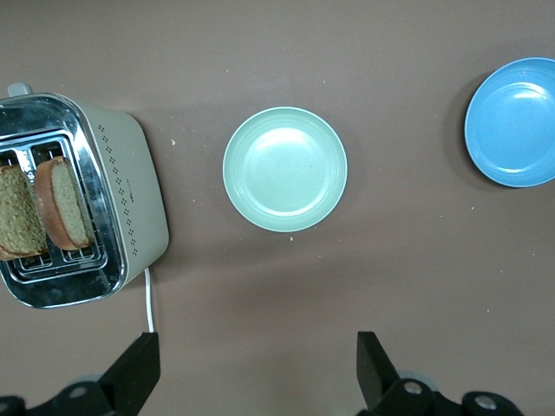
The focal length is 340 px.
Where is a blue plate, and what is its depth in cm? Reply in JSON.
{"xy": [512, 121], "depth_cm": 53.5}
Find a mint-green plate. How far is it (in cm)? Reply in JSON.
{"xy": [284, 170], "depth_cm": 55.3}
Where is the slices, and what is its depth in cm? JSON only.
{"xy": [61, 204], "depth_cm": 35.7}
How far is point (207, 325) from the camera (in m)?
0.61
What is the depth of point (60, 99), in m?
0.37
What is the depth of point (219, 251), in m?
0.58
